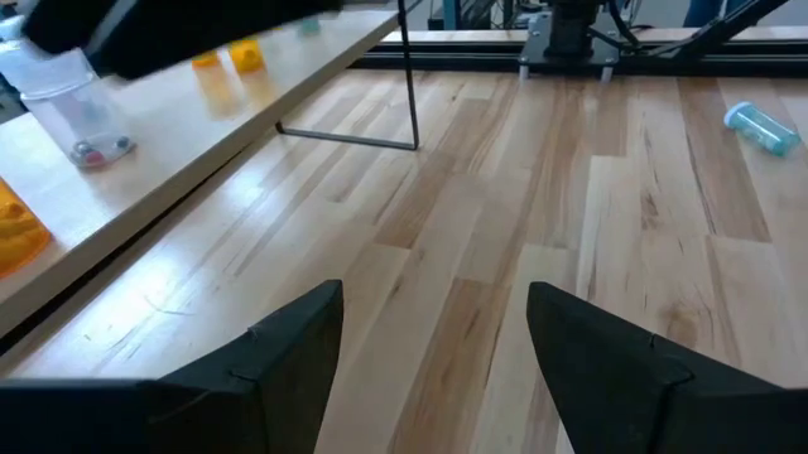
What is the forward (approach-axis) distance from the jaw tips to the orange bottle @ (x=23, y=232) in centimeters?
About 6 cm.
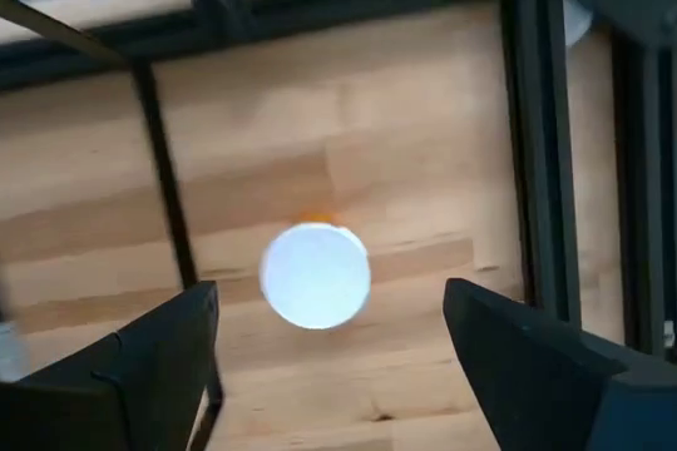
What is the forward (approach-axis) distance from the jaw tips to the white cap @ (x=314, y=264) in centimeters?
About 6 cm.
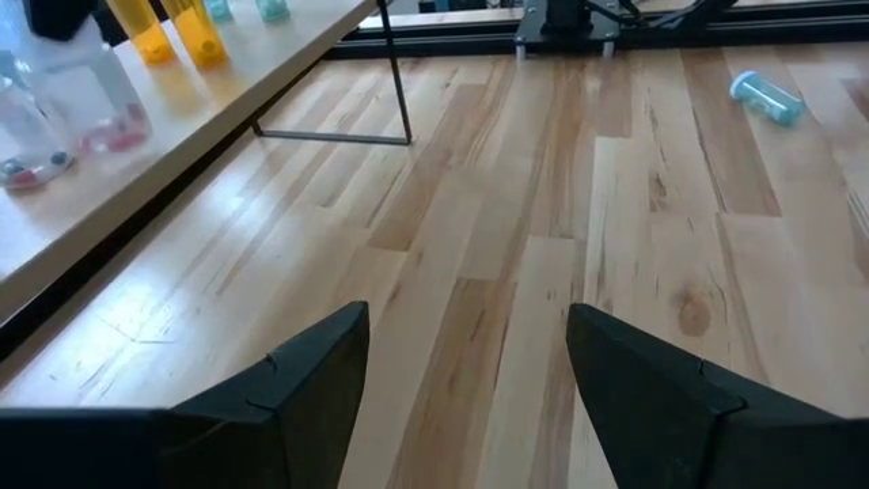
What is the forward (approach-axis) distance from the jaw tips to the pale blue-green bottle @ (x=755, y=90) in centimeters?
About 34 cm.
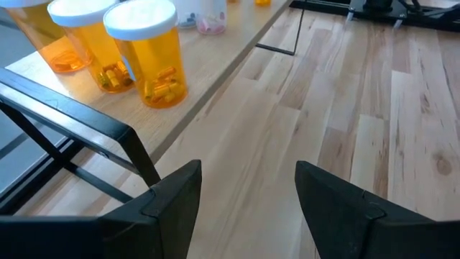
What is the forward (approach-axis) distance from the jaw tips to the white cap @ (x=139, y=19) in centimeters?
About 5 cm.
